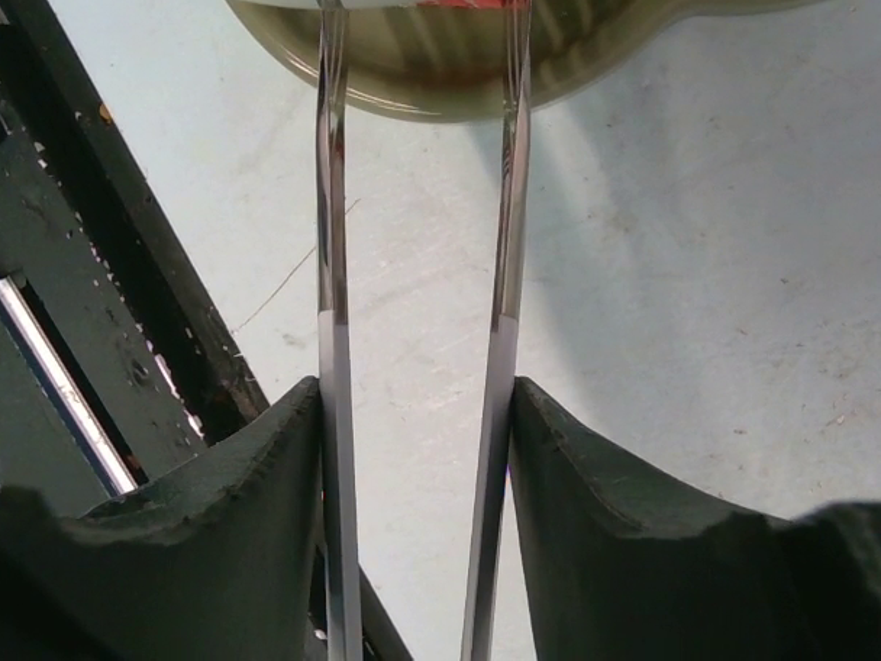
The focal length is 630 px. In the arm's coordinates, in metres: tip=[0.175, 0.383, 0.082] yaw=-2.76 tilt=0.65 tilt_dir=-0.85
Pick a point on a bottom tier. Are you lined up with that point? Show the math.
Bottom tier: at (552, 52)
Spot straight below the gripper: (471, 309)
Offset right in the picture ≈ 0.026 m
Offset up in the picture ≈ 0.081 m
Picture right, in the arm's axes = (cos(yaw), sin(yaw)) = (cos(-2.76), sin(-2.76)) = (-0.928, -0.372)
Picture up, in the arm's axes = (-sin(yaw), cos(yaw)) = (0.372, -0.928)
Move = offset right × picture right + offset up × picture up = 0.026 × (-0.928, -0.372) + 0.081 × (0.372, -0.928) = (0.006, -0.085) m
Goal = tip + move = (0.175, 0.383) + (0.006, -0.085) = (0.181, 0.298) m
Length of the move = √(0.006² + (-0.085)²) = 0.085 m
Lined up (within 0.02 m)? 0.085 ≥ 0.02, so no
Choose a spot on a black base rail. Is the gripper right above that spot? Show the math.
Black base rail: at (16, 257)
Spot straight below the gripper: (471, 309)
Offset right in the picture ≈ -0.190 m
Offset up in the picture ≈ 0.014 m
Picture right, in the arm's axes = (cos(yaw), sin(yaw)) = (cos(-2.76), sin(-2.76)) = (-0.928, -0.372)
Picture up, in the arm's axes = (-sin(yaw), cos(yaw)) = (0.372, -0.928)
Move = offset right × picture right + offset up × picture up = -0.190 × (-0.928, -0.372) + 0.014 × (0.372, -0.928) = (0.182, 0.058) m
Goal = tip + move = (0.175, 0.383) + (0.182, 0.058) = (0.357, 0.441) m
Length of the move = √(0.182² + 0.058²) = 0.191 m
Lined up (within 0.02 m)? 0.191 ≥ 0.02, so no
